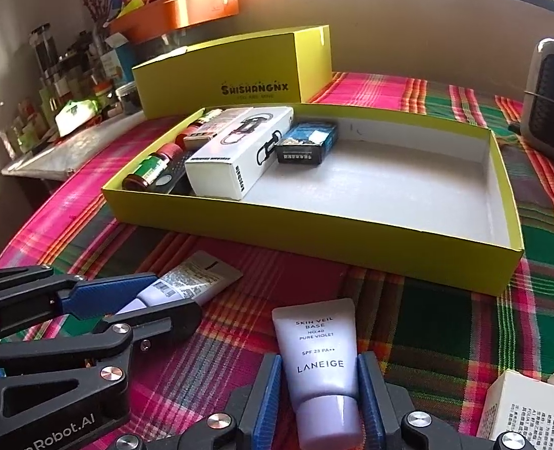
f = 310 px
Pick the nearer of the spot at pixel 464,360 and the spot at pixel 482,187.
The spot at pixel 464,360
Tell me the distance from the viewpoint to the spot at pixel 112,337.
94 millimeters
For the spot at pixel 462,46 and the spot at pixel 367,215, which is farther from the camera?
The spot at pixel 462,46
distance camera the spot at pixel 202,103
411 millimeters
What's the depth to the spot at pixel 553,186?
193 millimeters
